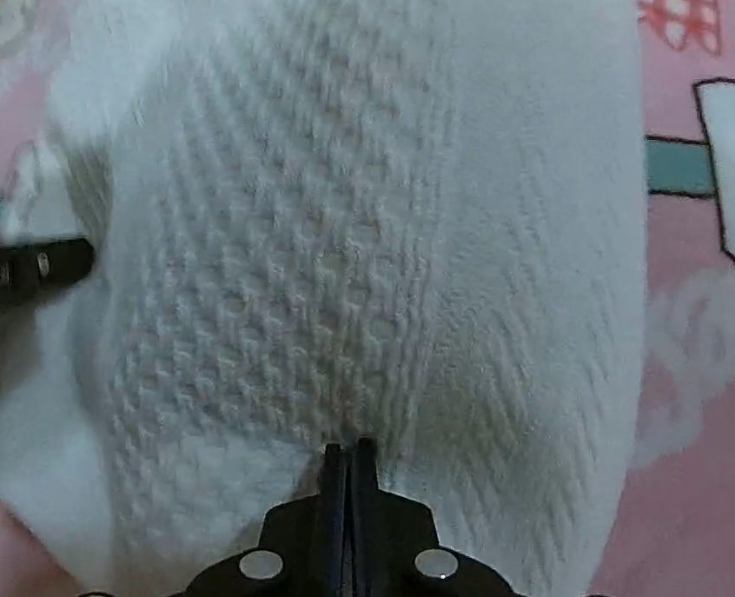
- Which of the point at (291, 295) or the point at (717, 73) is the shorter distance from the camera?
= point at (291, 295)
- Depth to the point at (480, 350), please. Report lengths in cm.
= 12.2
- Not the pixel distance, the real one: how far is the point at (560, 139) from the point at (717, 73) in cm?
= 10.7
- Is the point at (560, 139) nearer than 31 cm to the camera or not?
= yes
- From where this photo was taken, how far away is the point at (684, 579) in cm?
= 13.3
